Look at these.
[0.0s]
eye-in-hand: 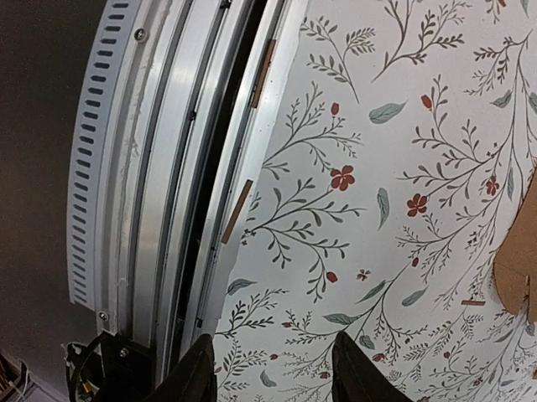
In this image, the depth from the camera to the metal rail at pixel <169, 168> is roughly 8.3 inches.
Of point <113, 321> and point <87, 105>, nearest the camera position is point <87, 105>.
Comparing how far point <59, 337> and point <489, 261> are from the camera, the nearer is point <489, 261>.
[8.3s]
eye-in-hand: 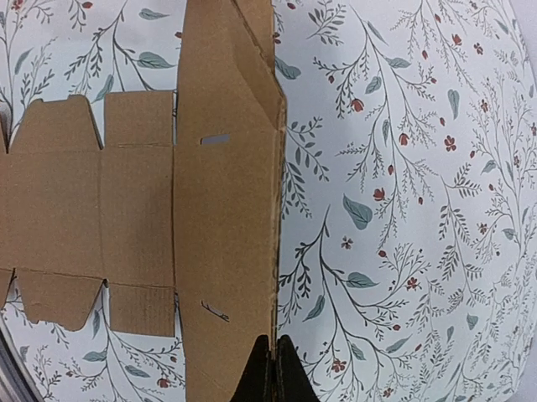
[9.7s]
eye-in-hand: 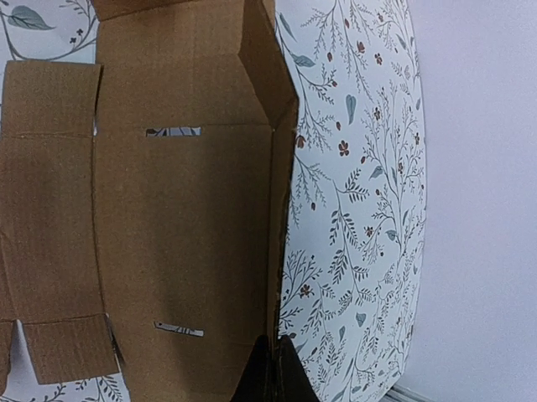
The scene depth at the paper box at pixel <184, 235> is 5.7 inches.
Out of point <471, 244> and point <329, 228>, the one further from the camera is point <471, 244>.
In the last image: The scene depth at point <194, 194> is 5.7 inches.
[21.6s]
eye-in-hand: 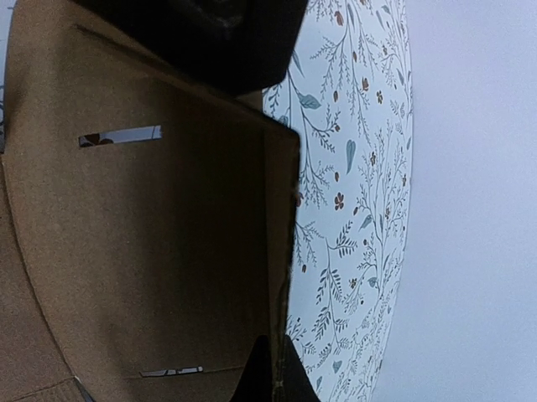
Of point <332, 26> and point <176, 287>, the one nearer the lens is point <176, 287>.
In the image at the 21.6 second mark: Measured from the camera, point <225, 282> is 4.3 inches away.
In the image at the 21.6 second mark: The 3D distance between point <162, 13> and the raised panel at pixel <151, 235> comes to 3.1 inches.
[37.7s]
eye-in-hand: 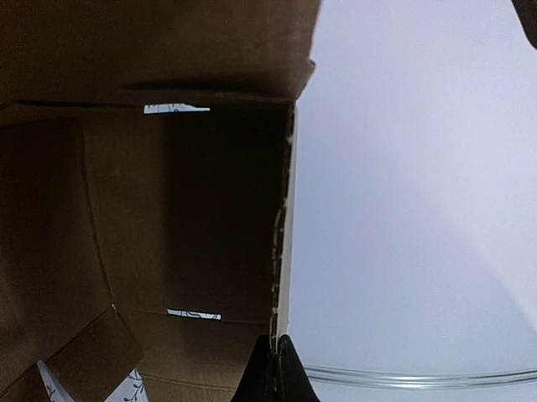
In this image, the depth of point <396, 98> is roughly 19.5 inches.
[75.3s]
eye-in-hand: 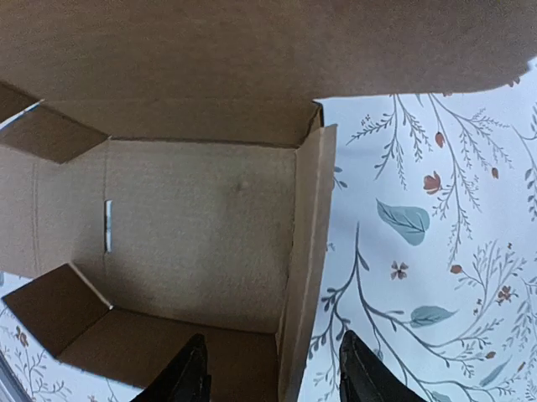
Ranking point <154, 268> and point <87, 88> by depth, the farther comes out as point <154, 268>.
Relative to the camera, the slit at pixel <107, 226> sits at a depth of 5.7 inches.
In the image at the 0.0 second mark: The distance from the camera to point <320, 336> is 9.3 inches.
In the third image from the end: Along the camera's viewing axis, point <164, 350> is 4.2 inches out.
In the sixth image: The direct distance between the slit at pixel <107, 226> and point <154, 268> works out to 1.4 inches.
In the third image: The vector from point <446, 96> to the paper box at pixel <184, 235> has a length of 17.1 inches.
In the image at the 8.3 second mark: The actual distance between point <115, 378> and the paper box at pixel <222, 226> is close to 7.8 inches.
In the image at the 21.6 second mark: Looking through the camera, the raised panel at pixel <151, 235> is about 3.8 inches away.
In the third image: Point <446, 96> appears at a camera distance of 14.7 inches.
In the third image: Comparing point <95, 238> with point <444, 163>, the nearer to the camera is point <95, 238>.
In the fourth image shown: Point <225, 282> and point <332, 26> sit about 8.9 inches from each other.
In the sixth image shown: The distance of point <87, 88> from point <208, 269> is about 4.1 inches.
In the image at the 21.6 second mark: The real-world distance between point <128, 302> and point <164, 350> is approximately 1.1 inches.
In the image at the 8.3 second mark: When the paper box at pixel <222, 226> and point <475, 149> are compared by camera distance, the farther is point <475, 149>.
